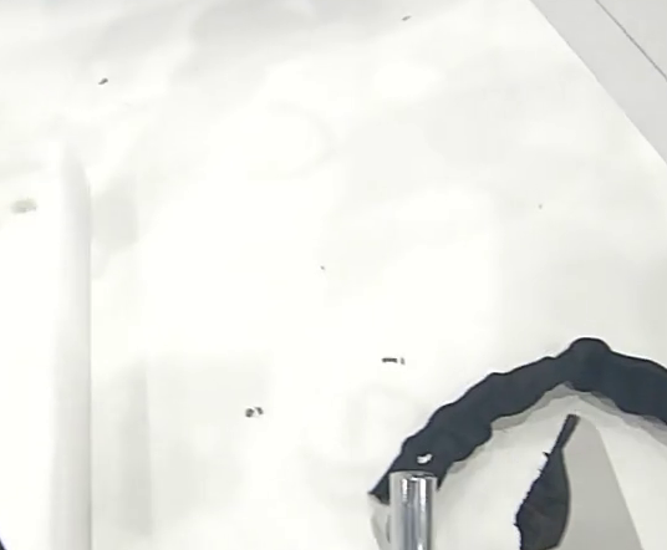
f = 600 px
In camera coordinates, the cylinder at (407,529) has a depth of 234 mm.
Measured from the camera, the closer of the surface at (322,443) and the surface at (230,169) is the surface at (322,443).
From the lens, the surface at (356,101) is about 476 mm away.
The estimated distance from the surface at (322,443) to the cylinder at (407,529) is 75 mm.
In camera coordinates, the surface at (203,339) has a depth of 342 mm.
